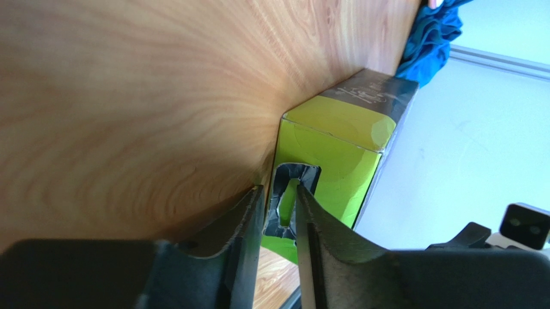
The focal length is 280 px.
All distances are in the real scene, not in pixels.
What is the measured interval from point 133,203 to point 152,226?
0.014 m

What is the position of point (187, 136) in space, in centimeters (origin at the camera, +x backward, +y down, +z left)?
(-8.6, -0.6, 2.8)

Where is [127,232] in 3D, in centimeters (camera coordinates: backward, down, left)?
(-7.8, 2.1, 4.3)

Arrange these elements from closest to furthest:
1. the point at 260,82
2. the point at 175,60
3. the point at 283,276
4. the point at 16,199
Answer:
the point at 16,199 < the point at 175,60 < the point at 260,82 < the point at 283,276

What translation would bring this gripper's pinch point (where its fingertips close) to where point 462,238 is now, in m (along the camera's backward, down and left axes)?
(-0.146, 0.068, -0.197)

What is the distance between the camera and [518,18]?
634mm

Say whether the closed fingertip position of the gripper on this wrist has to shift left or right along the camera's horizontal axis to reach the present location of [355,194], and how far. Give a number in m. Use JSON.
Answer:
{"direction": "right", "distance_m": 0.039}

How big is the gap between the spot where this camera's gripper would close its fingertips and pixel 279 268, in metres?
0.158

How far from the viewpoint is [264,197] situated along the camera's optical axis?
0.498ft

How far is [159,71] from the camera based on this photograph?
0.068 metres

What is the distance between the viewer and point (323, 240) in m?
0.078

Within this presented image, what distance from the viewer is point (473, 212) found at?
740mm

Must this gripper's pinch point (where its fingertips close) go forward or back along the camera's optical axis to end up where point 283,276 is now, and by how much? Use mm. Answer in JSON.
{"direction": "forward", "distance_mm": 161}

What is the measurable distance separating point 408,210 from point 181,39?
834 millimetres

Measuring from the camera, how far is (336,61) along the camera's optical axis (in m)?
0.190

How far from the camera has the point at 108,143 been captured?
0.207 feet

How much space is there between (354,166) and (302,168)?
0.086 ft

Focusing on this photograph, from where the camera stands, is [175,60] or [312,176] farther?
[312,176]

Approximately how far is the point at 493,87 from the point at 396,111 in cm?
81.9

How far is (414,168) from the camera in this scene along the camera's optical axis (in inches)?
31.36

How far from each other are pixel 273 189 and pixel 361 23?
0.147 metres

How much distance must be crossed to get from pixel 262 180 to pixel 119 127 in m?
0.095

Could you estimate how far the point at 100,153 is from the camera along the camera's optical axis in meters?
0.063

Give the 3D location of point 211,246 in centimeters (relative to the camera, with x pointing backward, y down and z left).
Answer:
(-7.3, 2.3, 1.8)

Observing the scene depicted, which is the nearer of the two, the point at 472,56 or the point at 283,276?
the point at 283,276

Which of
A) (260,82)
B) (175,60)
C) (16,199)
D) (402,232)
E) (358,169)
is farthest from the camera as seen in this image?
(402,232)

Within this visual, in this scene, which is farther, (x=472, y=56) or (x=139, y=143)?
(x=472, y=56)
